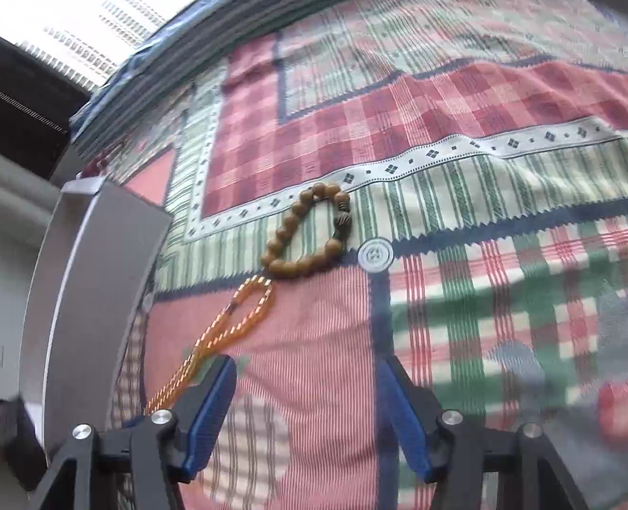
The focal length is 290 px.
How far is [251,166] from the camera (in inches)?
10.85

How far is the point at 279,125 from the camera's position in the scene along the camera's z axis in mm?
281

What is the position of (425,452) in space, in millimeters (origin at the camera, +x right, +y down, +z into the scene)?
(31, 53, 61)

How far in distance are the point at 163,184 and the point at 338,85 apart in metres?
0.26

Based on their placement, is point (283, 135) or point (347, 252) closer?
point (347, 252)

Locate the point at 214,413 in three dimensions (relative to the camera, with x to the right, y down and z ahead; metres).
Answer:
(-0.034, 0.053, 0.083)

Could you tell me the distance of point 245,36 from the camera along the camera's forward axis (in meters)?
0.39

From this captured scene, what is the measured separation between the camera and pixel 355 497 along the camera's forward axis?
0.424ft

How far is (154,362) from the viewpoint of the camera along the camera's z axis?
0.811 feet

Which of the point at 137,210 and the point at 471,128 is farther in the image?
the point at 137,210

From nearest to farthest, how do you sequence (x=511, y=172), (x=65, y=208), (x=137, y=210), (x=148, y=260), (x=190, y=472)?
(x=190, y=472) < (x=511, y=172) < (x=137, y=210) < (x=148, y=260) < (x=65, y=208)

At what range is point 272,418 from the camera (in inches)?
6.86

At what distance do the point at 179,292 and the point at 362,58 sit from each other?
1.007ft

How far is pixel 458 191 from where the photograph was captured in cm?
17.1

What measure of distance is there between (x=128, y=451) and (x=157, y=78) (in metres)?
0.62

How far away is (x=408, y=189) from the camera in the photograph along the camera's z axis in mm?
190

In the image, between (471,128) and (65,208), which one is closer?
(471,128)

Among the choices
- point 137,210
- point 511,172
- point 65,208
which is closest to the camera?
point 511,172

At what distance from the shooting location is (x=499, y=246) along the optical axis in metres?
0.15

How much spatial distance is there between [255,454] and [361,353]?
109 mm

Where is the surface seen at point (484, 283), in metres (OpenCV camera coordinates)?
(0.098, 0.014, 0.146)

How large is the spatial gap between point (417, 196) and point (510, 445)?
15.9 cm

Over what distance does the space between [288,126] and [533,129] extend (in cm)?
22.4
